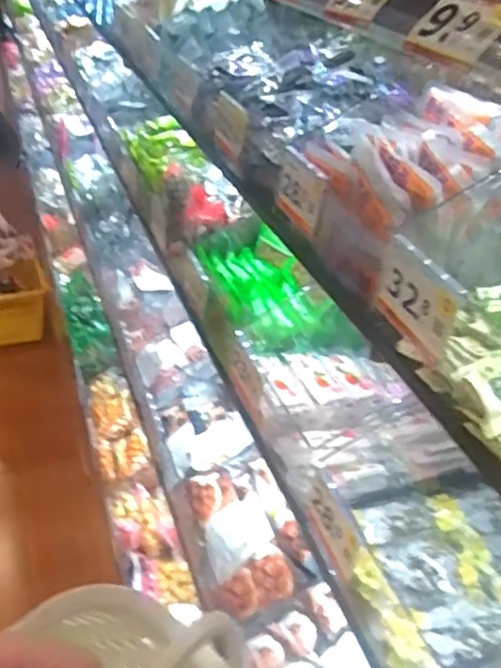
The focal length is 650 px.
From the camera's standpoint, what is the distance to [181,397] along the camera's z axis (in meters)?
1.17

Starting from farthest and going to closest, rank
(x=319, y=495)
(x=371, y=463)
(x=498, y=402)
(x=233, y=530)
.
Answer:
(x=233, y=530) → (x=371, y=463) → (x=319, y=495) → (x=498, y=402)

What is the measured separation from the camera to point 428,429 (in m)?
0.79

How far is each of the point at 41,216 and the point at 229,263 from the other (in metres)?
1.70

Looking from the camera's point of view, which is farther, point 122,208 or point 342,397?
point 122,208

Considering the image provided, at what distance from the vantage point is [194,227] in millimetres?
1011

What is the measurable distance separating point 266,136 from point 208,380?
0.52m

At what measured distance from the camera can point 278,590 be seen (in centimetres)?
76.6

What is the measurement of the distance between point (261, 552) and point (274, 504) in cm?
6.2

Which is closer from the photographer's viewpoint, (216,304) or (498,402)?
(498,402)

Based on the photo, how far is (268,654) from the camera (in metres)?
0.72

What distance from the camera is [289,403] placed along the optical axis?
751 millimetres

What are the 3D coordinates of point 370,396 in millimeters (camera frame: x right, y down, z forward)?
(146, 76, 793)

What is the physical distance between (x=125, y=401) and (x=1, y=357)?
1.20m

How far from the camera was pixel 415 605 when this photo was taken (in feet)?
1.91

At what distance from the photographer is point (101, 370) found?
165.7cm

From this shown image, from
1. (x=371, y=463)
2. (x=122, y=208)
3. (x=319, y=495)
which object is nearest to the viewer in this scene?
(x=319, y=495)

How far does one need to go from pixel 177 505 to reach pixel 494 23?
0.74 metres

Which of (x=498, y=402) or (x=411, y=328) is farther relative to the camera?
(x=411, y=328)

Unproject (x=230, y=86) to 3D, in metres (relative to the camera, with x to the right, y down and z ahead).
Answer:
(-0.032, -0.395, 1.024)

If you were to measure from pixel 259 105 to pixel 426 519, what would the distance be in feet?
1.86

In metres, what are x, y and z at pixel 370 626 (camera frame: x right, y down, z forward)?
(0.106, 0.257, 0.581)

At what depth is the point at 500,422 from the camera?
1.476 feet
